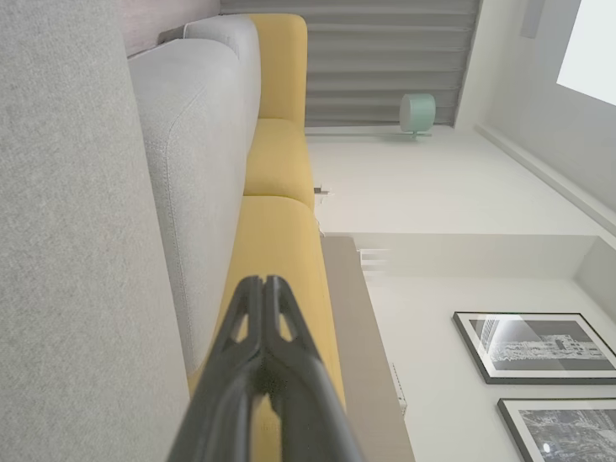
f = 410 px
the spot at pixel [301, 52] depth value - 2.89 m.
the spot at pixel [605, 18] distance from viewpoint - 2.69 m.
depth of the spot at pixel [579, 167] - 2.90 m.
